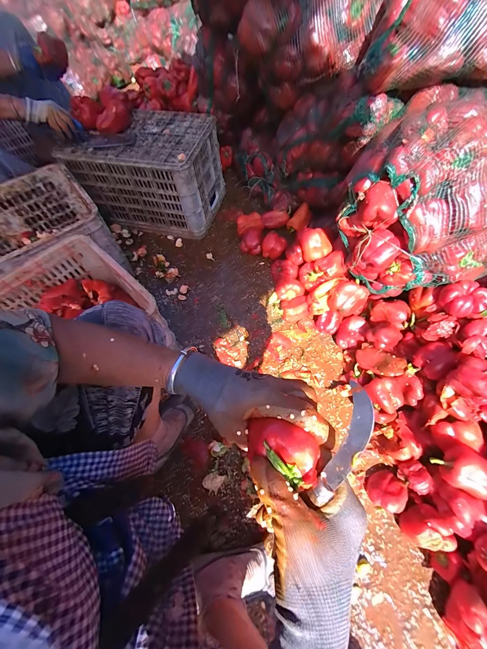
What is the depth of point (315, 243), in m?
0.789
